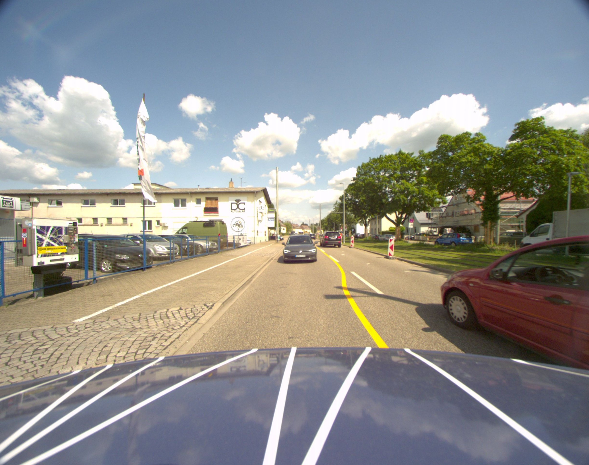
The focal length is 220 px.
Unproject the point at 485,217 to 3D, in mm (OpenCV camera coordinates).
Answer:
(15810, -1211, 18243)

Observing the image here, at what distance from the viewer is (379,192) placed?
35722mm

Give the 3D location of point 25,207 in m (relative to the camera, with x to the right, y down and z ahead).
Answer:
(-14.49, -1.32, 11.88)

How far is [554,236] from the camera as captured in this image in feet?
43.3

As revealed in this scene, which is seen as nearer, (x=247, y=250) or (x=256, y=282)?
(x=256, y=282)

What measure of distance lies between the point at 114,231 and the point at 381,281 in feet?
120

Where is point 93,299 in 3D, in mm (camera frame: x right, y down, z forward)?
(-4821, 1602, 5236)

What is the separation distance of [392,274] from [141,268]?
32.6ft

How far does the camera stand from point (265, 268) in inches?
419

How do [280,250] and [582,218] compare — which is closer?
[582,218]

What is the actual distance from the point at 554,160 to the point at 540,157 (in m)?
0.62

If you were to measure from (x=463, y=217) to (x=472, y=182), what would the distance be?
25357mm

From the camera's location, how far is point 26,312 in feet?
14.5

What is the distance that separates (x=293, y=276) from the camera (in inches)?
331

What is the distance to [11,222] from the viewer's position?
11.6m

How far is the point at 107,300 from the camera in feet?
17.1

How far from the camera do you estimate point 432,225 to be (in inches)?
2084

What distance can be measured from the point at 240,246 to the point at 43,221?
3131 centimetres

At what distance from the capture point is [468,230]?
37.3 meters

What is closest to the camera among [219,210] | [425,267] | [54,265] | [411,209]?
[54,265]

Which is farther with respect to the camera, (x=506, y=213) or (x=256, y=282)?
(x=506, y=213)

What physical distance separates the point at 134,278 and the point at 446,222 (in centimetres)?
5092

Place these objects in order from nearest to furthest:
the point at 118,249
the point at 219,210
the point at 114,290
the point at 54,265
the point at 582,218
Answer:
1. the point at 54,265
2. the point at 114,290
3. the point at 118,249
4. the point at 582,218
5. the point at 219,210
